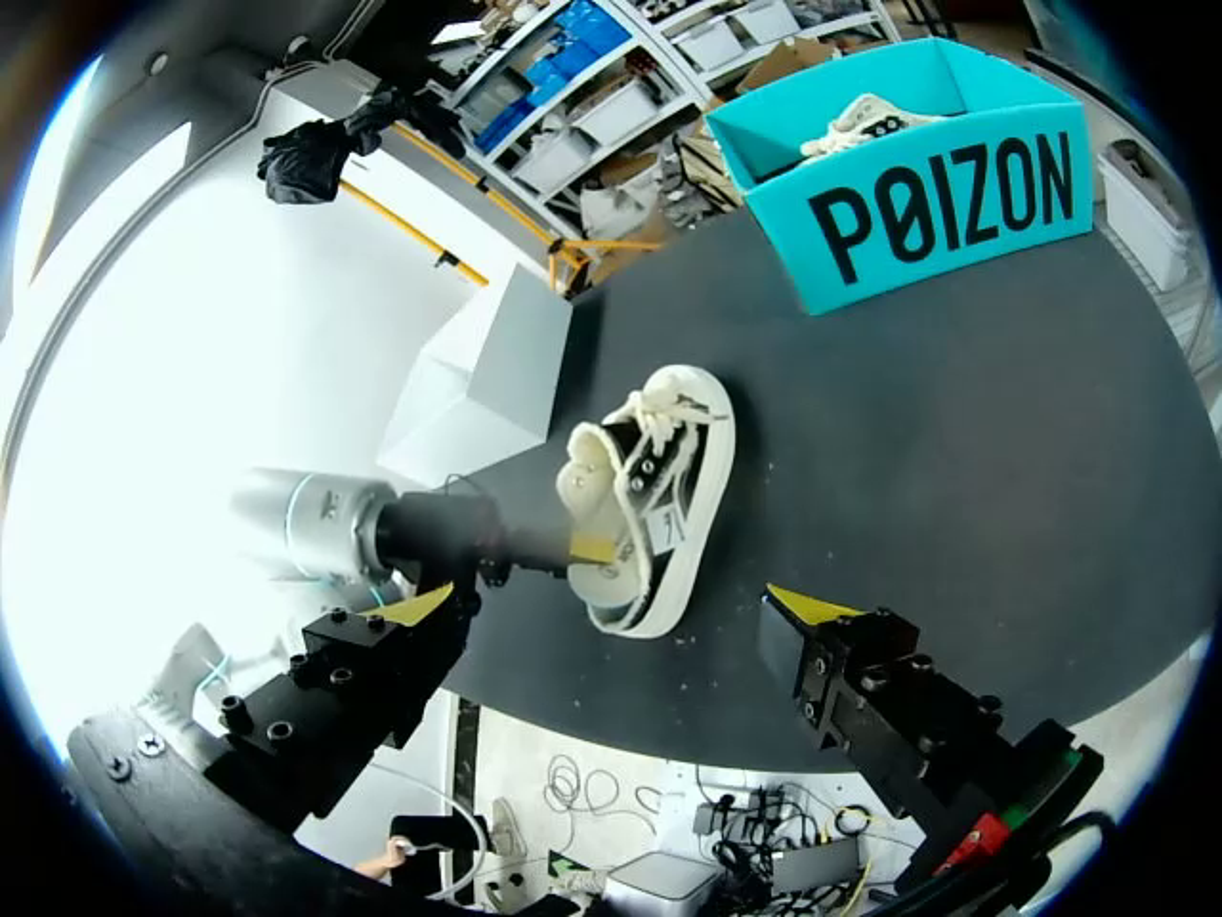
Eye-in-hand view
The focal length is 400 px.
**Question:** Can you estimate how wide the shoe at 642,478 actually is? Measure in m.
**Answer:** 0.129 meters

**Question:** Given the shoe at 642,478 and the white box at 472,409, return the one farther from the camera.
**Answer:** the white box

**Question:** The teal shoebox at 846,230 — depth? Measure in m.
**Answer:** 0.258 meters

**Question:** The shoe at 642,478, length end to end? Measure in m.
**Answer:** 0.236 meters

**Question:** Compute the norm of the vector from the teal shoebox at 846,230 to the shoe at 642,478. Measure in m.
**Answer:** 0.273 meters

